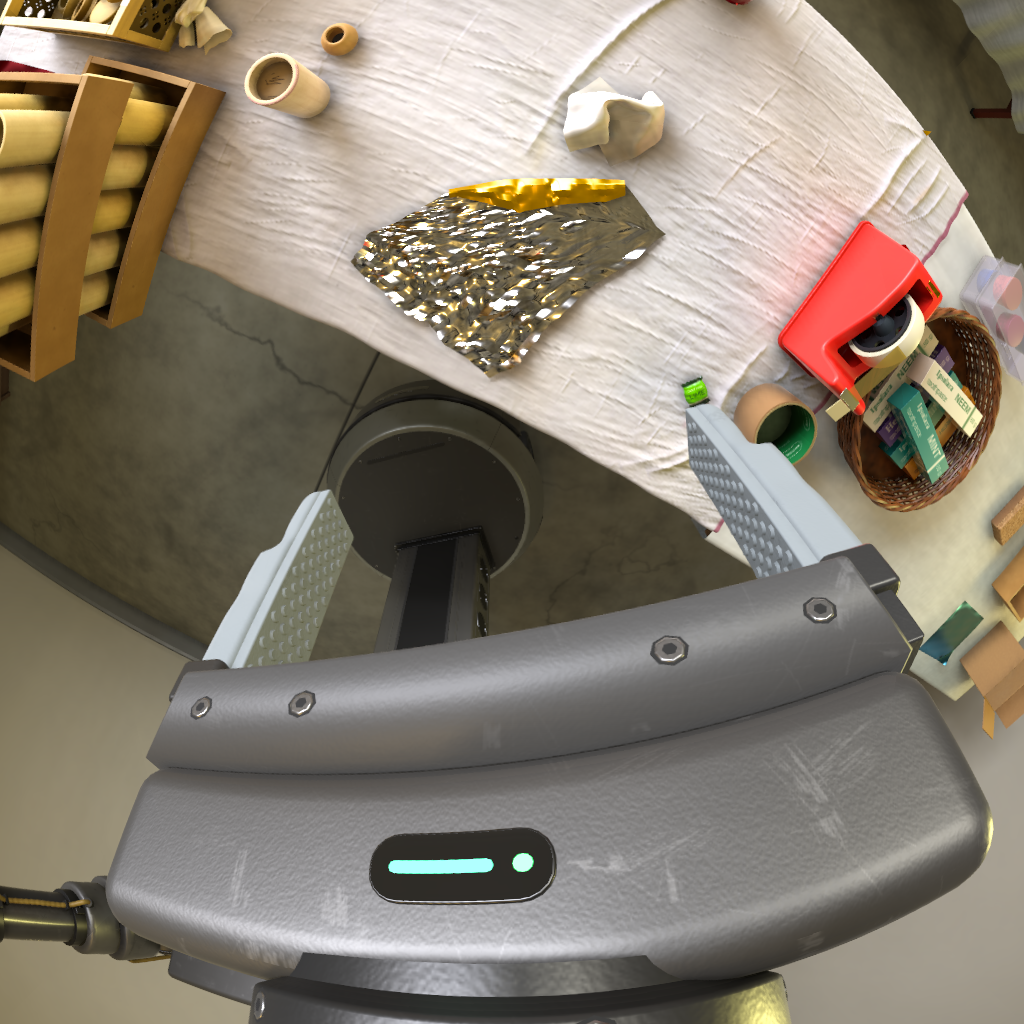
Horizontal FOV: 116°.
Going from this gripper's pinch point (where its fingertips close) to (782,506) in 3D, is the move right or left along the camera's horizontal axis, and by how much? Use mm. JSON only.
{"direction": "right", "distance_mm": 56}

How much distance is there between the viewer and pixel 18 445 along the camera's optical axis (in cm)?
129.6

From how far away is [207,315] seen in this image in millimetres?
1135

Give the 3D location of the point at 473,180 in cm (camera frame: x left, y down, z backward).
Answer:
(3.6, -31.0, -40.2)

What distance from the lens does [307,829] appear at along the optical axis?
0.046 m

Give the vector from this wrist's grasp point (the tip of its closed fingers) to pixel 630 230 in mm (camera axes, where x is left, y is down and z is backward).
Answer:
(-115, -261, -274)

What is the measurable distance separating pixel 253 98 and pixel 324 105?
3.64 inches

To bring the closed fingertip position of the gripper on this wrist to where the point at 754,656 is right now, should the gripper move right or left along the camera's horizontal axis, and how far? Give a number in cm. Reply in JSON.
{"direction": "right", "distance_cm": 3.0}

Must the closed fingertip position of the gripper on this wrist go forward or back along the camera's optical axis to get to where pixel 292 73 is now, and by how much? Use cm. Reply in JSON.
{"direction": "forward", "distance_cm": 12.1}

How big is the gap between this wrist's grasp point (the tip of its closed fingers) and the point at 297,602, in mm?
71

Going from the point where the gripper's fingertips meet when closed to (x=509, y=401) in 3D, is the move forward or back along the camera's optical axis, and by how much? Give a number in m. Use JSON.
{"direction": "forward", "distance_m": 0.377}

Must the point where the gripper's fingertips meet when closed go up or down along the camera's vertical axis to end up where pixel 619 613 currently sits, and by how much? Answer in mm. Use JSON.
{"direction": "down", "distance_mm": 25}

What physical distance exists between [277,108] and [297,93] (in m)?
0.024

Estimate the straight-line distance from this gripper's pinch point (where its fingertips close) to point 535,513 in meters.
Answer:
1.086

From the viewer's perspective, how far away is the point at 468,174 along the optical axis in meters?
0.398

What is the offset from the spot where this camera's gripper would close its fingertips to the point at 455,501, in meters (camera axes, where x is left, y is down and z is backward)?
(0.131, -0.014, -1.028)

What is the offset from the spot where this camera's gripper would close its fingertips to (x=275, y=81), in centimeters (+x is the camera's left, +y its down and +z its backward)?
(19.3, -34.2, -12.3)

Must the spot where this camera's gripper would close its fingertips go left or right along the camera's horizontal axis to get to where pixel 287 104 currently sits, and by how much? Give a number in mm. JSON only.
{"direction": "left", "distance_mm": 184}

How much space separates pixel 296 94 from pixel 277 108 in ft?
0.077

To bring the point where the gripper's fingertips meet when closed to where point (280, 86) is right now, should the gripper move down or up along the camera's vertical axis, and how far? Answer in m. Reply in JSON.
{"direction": "up", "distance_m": 0.337}
